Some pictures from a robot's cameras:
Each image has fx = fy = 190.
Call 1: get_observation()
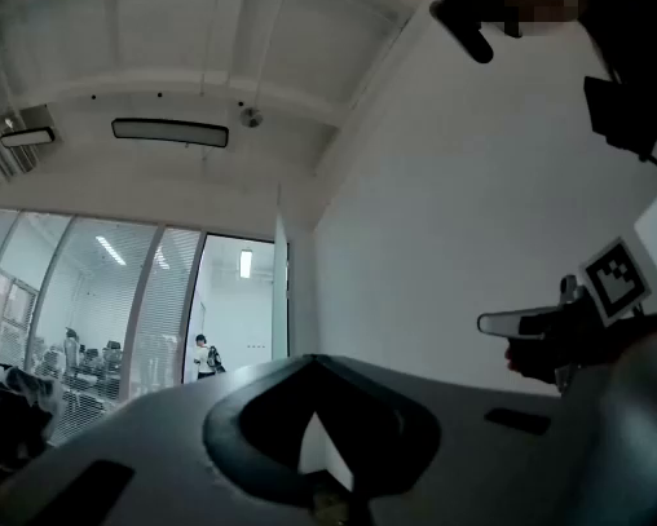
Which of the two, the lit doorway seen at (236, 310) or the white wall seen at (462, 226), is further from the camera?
The lit doorway is the farther one.

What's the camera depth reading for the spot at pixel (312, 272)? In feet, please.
It's 6.8 feet away.

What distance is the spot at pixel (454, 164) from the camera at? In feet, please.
Roughly 2.2 feet.

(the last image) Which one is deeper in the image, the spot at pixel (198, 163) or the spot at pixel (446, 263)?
The spot at pixel (198, 163) is further.

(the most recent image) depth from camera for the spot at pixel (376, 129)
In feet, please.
Depth: 4.0 feet.

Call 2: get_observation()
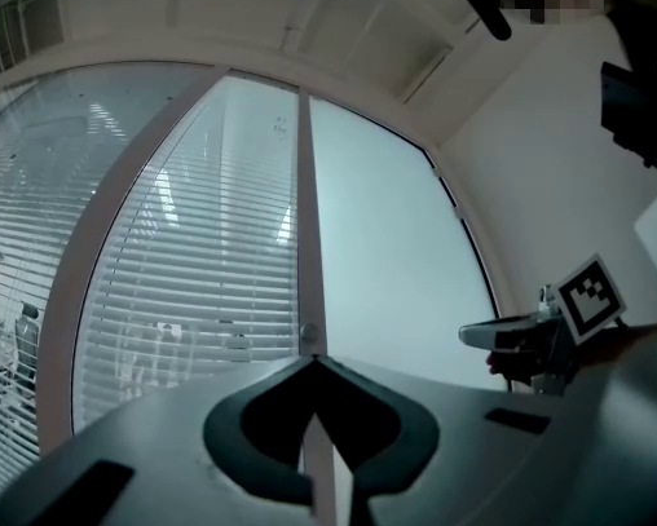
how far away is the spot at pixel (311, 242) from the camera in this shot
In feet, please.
Close to 1.4 feet.

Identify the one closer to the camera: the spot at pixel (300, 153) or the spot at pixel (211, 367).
The spot at pixel (211, 367) is nearer the lens.

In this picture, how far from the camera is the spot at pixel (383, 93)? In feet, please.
It's roughly 5.5 feet from the lens.

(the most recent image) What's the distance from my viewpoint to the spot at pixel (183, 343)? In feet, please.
0.8 feet from the camera.

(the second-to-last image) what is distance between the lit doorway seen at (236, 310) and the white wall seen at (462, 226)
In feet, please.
~16.1 feet

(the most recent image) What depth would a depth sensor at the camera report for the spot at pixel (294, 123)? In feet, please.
Approximately 2.1 feet.

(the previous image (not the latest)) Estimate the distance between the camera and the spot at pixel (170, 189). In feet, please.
It's about 5.8 feet away.

